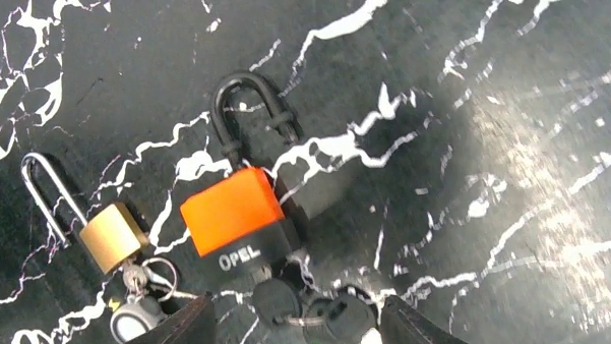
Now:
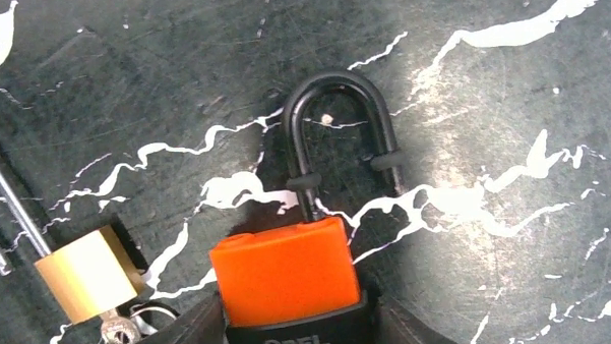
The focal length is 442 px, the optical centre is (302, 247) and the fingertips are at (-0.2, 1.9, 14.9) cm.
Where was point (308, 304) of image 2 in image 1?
[242, 225]
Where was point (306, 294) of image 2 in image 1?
[236, 221]
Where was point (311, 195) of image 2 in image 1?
[237, 156]
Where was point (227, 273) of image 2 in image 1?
[191, 218]
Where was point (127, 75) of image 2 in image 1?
[125, 103]
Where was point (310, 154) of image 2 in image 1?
[236, 131]
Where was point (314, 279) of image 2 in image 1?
[239, 209]
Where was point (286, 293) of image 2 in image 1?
[223, 222]
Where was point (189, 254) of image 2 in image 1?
[174, 217]
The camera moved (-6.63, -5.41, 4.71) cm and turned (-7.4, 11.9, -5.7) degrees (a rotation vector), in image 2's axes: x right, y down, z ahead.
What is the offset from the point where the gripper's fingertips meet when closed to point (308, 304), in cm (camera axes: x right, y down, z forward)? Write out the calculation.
Match in image 1: (242, 225)
Lens distortion: small
With the camera's turn undone = (242, 225) rotated by (7.4, -11.9, 5.7) degrees = (148, 153)
Parallax in x = 148 - 308 = -160 px
Pixels from centre = 148 - 302 = -154 px
Depth = (focal length · move right - pixels from centre · move ahead) / parallax = (442 · (-6.63) - (-154) · 4.71) / (-160) = (-2930.46 - (-725.34)) / (-160) = -2205.12 / (-160) = 13.8 cm
Right of the camera = (x - centre x) · depth / focal length = (308 - 302) · 13.8 / 442 = 0.2 cm
Down from the camera = (y - centre y) · depth / focal length = (304 - 247) · 13.8 / 442 = 1.8 cm
Offset = (right, down, depth) - fingertips = (0.2, 1.8, 13.8) - (-0.2, 1.9, 14.9) = (0.4, -0.1, -1.1) cm
Between the fingers? yes
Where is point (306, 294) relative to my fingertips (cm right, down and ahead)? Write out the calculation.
Match in image 1: (236, 221)
Lens distortion: small
With the camera's turn undone = (236, 221) rotated by (7.4, -11.9, 5.7) degrees = (142, 148)
Parallax in x = 142 - 306 = -164 px
Pixels from centre = 142 - 302 = -160 px
Depth = (focal length · move right - pixels from centre · move ahead) / parallax = (442 · (-6.63) - (-160) · 4.71) / (-164) = (-2930.46 - (-753.6)) / (-164) = -2176.86 / (-164) = 13.3 cm
Right of the camera = (x - centre x) · depth / focal length = (306 - 302) · 13.3 / 442 = 0.1 cm
Down from the camera = (y - centre y) · depth / focal length = (294 - 247) · 13.3 / 442 = 1.4 cm
Offset = (right, down, depth) - fingertips = (0.1, 1.4, 13.3) - (-0.2, 1.9, 14.9) = (0.3, -0.5, -1.6) cm
Between the fingers? maybe
